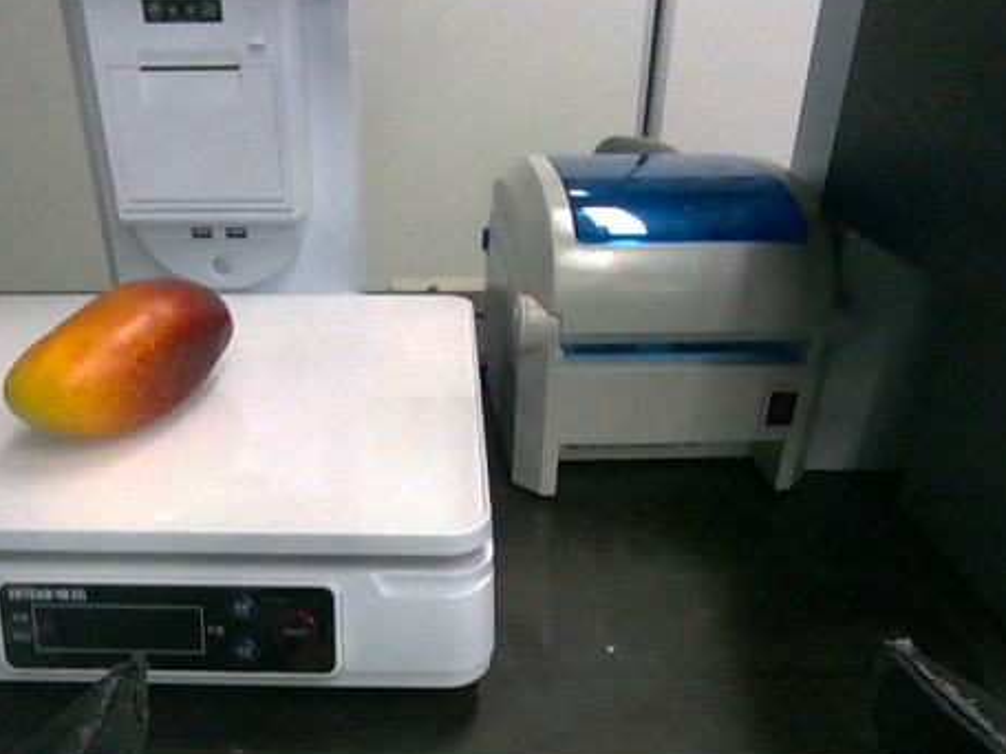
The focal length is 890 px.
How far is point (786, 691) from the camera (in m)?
0.391
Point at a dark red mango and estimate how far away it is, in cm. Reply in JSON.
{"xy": [120, 360], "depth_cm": 37.7}
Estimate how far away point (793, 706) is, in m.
0.383
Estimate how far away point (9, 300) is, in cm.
57.9
